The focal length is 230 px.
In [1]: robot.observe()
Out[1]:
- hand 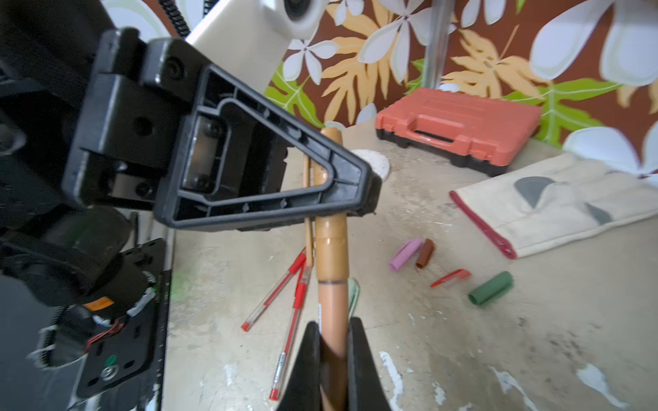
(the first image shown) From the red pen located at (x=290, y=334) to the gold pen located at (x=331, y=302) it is 8.1 inches.
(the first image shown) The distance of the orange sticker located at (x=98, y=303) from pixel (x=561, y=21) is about 31.5 inches.
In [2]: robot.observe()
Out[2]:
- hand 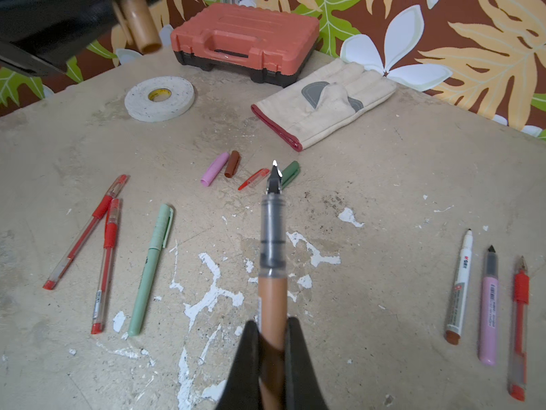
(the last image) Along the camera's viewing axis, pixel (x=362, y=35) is 19.5 inches out.
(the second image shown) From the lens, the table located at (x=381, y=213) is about 11.6 inches away.
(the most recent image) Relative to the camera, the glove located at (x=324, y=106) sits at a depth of 15.3 inches.
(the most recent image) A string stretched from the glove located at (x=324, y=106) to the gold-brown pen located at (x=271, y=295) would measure 14.4 inches.
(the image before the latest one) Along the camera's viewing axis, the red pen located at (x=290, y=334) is 10.2 inches out.
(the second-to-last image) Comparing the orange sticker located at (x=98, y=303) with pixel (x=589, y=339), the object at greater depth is the orange sticker located at (x=98, y=303).
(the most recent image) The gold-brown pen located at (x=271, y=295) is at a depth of 3.4 inches.
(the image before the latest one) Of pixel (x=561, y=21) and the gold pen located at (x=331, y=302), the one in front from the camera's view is the gold pen located at (x=331, y=302).
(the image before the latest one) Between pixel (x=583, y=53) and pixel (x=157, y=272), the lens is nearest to pixel (x=157, y=272).
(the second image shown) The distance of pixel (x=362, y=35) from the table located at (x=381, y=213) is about 15.8 inches.
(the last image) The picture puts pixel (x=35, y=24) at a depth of 3.9 inches.
